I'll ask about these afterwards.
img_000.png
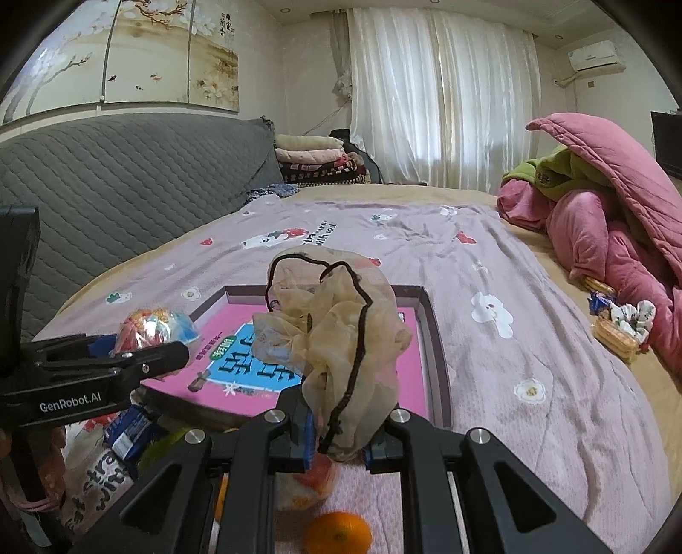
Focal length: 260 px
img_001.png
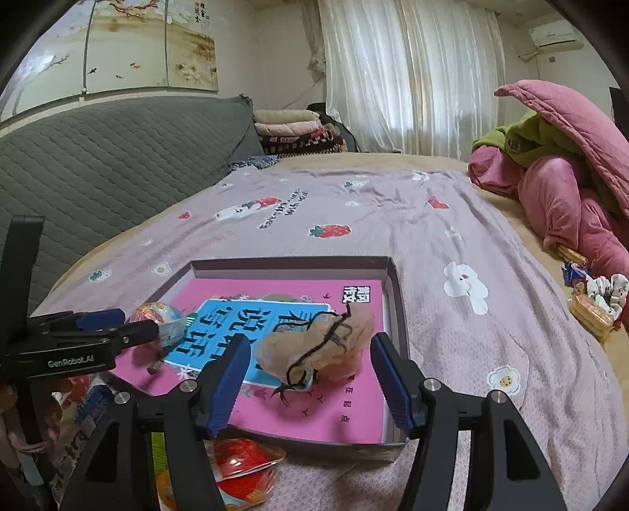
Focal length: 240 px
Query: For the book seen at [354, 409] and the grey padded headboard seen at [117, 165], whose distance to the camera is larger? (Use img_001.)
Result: the grey padded headboard
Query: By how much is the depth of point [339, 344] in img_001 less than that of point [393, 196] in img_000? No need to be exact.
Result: 1.00 meters
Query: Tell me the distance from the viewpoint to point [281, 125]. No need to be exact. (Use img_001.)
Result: 1.61 meters
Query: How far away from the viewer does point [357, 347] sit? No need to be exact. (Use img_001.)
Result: 0.13 meters
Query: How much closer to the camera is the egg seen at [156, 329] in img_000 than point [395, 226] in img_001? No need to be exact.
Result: 0.29 meters
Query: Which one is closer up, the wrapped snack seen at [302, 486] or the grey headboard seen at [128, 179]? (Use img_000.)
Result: the wrapped snack
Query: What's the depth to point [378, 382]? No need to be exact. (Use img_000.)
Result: 0.08 meters
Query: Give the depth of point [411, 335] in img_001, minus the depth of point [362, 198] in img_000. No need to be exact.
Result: -0.84 meters
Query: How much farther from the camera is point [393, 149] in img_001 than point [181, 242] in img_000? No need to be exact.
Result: 1.53 meters
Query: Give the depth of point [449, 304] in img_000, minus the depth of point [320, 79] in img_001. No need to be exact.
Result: -1.67 meters
